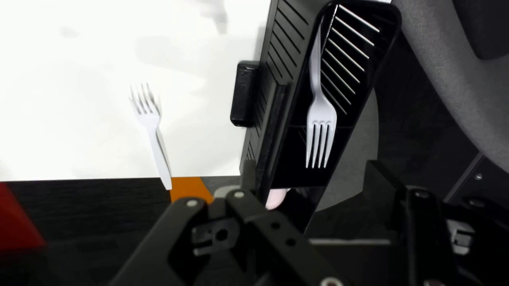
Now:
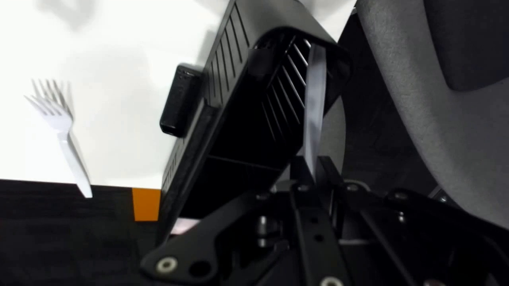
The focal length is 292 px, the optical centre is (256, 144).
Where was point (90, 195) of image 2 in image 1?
[170, 187]
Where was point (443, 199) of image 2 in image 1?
[478, 177]
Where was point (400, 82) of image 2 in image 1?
[432, 55]
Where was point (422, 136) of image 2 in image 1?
[459, 104]
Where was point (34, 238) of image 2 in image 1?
[84, 256]
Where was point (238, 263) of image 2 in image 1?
on the gripper
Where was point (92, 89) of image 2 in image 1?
[177, 88]
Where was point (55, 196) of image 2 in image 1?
[101, 214]
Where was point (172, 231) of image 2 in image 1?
[265, 198]
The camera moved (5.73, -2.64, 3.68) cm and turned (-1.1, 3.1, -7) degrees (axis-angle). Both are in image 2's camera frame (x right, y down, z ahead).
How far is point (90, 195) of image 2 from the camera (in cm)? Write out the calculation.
Match in image 1: (170, 187)
Lens distortion: small
Without the rotation = (170, 187) rotated by (1.1, -3.1, 7) degrees = (148, 170)
Disparity in x = 148 - 90 = 58 px
Pixels from centre = 148 - 256 = -108 px
Depth = (focal length * move right - pixels from centre * move ahead) / disparity = (292 * 5.73 - (-108) * 3.68) / 58 = (1673.16 - (-397.44)) / 58 = 2070.6 / 58 = 35.7 cm
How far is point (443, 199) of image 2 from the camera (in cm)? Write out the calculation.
Match in image 1: (478, 177)
Lens distortion: small
Without the rotation = (478, 177) rotated by (1.1, -3.1, 7) degrees = (448, 195)
Disparity in x = 448 - 443 = 5 px, too small to triangulate
Depth ≈ 172.4 cm
